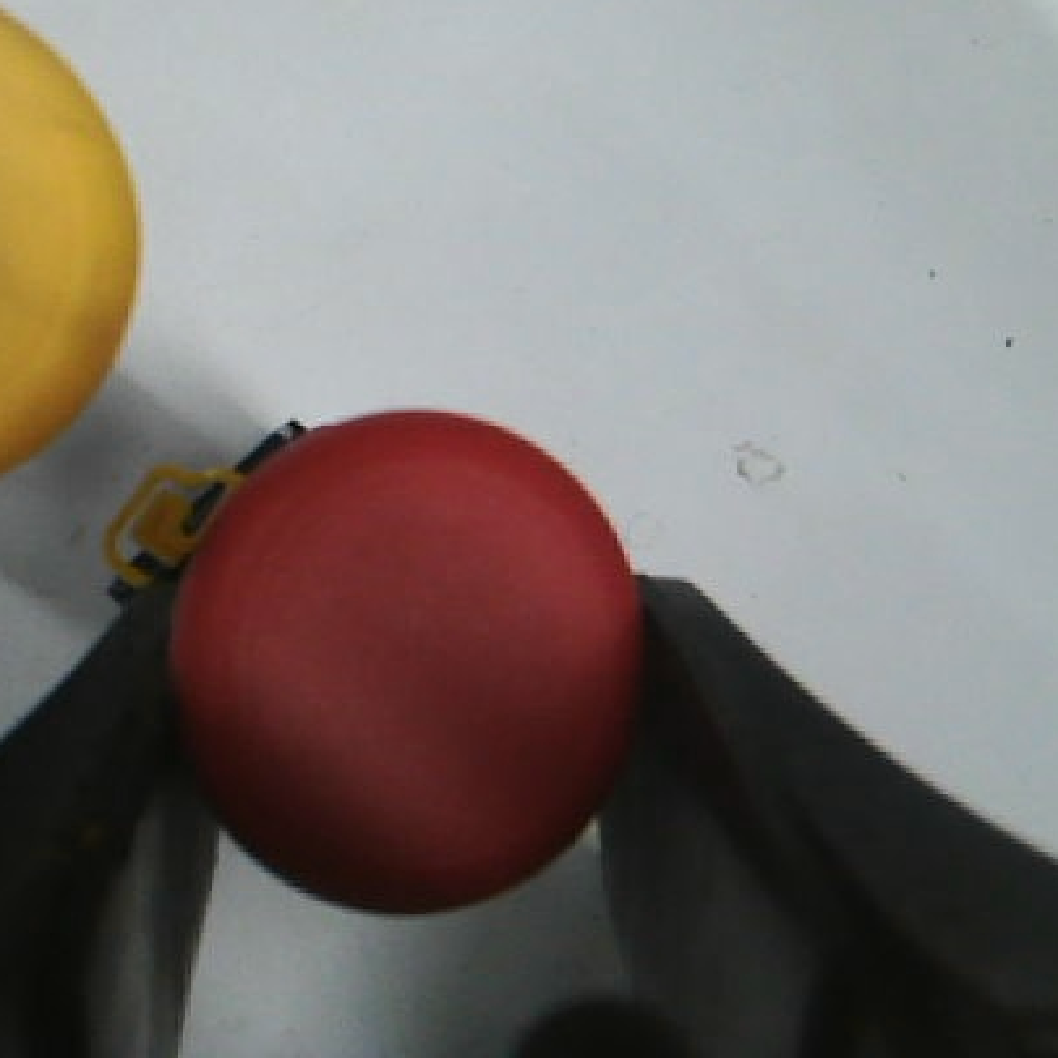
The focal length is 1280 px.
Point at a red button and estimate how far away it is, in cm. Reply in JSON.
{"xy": [408, 625], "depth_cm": 10.1}
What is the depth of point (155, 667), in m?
0.10
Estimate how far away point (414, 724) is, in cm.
10.0
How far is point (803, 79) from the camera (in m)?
0.21
